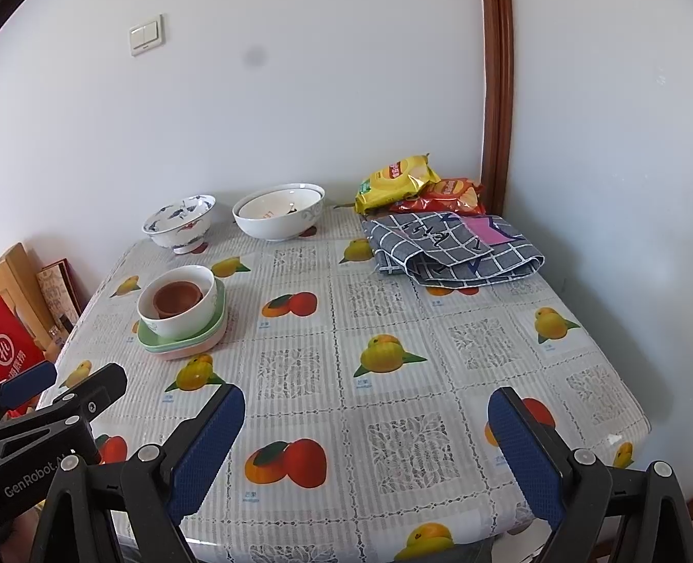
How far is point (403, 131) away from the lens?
0.697m

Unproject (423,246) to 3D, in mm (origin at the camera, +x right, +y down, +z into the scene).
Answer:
(125, -57, 505)

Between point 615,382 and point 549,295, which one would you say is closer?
point 615,382

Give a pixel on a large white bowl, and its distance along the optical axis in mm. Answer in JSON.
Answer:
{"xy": [279, 219], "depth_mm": 563}

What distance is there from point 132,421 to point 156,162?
61.9 cm

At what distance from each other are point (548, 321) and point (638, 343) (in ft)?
0.678

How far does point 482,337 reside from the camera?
14.85 inches

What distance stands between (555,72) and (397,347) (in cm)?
62.3

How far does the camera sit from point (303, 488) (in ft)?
0.816

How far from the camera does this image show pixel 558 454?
0.210ft

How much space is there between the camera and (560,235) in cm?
55.1

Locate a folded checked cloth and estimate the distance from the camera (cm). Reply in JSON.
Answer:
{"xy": [454, 249], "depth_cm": 50.0}

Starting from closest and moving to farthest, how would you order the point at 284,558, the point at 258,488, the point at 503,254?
the point at 284,558, the point at 258,488, the point at 503,254

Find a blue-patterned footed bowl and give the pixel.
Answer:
(181, 224)

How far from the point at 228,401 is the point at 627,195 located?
1.926 feet

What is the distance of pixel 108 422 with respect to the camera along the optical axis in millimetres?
302

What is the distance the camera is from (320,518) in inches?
8.82

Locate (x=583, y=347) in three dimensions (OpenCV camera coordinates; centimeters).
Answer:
(32.1, 8.6, 33.6)

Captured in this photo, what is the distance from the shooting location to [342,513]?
227 millimetres

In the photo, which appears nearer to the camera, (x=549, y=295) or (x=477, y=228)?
(x=549, y=295)
